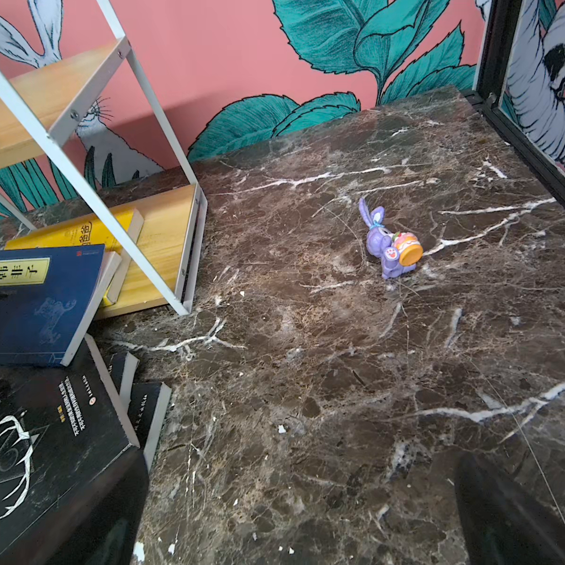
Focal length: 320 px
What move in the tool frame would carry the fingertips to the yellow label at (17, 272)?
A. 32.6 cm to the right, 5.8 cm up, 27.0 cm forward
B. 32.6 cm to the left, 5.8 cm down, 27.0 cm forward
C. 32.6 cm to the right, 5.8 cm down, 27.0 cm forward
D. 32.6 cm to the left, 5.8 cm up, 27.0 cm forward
B
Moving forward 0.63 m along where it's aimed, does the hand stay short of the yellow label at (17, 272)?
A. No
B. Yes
A
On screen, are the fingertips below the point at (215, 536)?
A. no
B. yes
A
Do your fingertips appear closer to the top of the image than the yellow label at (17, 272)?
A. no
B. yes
A
